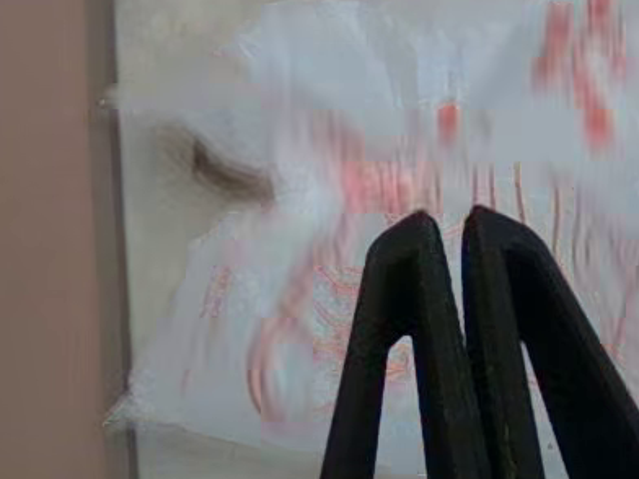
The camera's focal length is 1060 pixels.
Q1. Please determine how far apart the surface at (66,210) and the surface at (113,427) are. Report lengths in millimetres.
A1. 132 mm

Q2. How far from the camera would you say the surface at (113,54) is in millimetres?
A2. 781 mm

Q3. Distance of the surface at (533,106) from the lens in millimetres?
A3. 639 mm

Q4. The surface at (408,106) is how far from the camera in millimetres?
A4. 597 mm

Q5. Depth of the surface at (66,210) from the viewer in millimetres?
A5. 627 mm

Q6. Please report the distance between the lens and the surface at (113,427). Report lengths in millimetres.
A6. 645 mm

